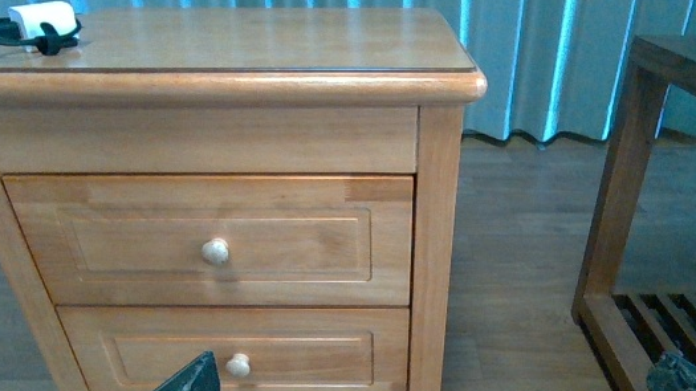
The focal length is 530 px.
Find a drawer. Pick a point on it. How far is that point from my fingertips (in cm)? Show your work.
Where the fingertips would meet: at (424, 364), depth ≈ 10.0 cm
Drawer: at (318, 240), depth ≈ 50.2 cm
Forward = object depth - fingertip depth = 50.2 - 10.0 = 40.2 cm
Right of the fingertips ≈ -6.9 cm
Down from the fingertips ≈ -2.8 cm
Total distance = √(forward² + right² + down²) = √(40.2² + (-6.9)² + (-2.8)²) = 40.9 cm
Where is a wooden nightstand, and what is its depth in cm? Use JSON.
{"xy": [220, 180], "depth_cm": 46.9}
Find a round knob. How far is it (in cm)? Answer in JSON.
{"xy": [239, 365], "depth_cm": 56.8}
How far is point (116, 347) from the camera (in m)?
0.572
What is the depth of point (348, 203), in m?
0.482
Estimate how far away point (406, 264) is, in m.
0.517
